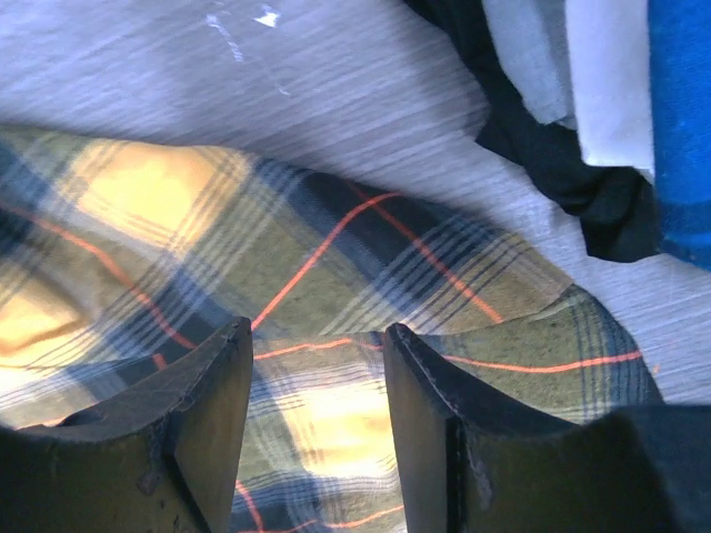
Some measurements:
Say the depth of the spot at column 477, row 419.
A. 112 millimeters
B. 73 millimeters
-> B
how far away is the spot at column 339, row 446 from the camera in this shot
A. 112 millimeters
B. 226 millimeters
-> B
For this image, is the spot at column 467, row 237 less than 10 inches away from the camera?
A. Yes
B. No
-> A
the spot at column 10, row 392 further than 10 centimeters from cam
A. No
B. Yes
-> B
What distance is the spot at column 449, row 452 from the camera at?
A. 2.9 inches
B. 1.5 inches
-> A
